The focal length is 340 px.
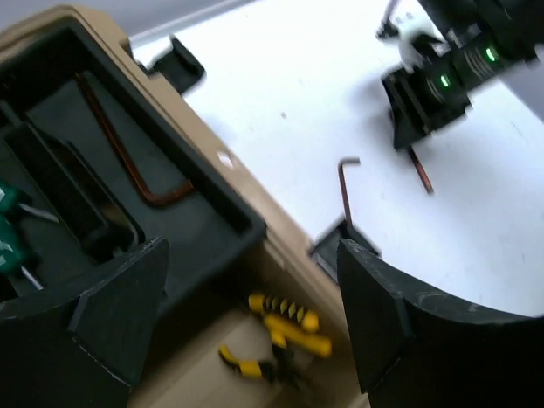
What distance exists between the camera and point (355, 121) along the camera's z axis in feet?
1.77

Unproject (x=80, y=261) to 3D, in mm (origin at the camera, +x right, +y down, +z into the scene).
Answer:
(-164, 49, 288)

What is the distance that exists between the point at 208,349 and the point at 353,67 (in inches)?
19.24

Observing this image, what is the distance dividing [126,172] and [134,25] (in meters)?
0.35

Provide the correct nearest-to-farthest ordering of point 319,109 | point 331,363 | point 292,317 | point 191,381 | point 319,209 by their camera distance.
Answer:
point 292,317 < point 331,363 < point 191,381 < point 319,209 < point 319,109

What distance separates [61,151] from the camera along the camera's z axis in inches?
11.28

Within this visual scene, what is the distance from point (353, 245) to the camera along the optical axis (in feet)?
0.44

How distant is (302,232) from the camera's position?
27.8 centimetres

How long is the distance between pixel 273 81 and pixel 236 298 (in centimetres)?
33.9

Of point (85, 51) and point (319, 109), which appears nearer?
point (85, 51)

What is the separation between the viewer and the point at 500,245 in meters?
0.50

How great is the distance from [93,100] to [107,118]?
26 mm

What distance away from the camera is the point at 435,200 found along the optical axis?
1.679 feet

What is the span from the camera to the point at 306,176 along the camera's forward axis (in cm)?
49.2

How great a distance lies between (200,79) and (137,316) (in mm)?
298

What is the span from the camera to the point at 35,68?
317 mm

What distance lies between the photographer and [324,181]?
49.3 centimetres

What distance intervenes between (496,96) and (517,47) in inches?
13.09

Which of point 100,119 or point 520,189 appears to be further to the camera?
point 520,189

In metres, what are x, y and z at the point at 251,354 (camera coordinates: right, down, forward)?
(-0.024, 0.174, 0.393)

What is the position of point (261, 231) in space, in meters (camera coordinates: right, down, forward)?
(-0.008, 0.020, 0.256)

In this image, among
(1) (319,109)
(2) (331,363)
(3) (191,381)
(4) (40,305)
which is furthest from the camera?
(1) (319,109)

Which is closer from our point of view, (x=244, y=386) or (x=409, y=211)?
(x=244, y=386)
